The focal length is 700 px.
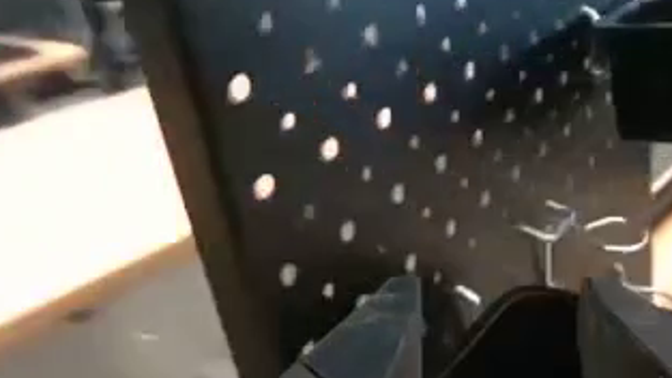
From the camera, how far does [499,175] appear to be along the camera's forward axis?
0.270m

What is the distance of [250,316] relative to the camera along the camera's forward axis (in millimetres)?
191

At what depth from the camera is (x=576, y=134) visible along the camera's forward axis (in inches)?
12.50

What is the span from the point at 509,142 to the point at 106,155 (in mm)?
1075

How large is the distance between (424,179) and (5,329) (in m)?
0.669

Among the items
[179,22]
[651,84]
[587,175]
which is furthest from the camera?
[587,175]

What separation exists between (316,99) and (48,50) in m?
2.428

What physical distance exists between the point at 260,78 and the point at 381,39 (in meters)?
0.047

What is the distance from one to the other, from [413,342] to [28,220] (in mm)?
1044

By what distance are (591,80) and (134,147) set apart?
105.6 cm

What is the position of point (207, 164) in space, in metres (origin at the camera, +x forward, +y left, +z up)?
(0.175, 0.030, 0.006)

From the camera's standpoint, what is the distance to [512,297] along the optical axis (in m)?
0.259

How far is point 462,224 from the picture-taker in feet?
0.830

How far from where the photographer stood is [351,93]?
0.201 m

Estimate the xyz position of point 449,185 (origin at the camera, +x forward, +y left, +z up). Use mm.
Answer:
(244, -41, 1)

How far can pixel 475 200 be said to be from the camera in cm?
25.8

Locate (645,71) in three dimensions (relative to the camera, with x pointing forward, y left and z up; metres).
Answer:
(0.288, -0.136, 0.052)

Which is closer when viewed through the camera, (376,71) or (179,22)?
(179,22)

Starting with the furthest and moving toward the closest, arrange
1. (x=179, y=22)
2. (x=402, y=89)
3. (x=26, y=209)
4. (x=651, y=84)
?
(x=26, y=209) → (x=651, y=84) → (x=402, y=89) → (x=179, y=22)

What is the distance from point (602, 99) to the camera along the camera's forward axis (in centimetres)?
33.7

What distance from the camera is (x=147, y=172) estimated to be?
1.127 meters

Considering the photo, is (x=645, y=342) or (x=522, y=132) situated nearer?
(x=645, y=342)

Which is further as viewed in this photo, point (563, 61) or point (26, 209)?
point (26, 209)
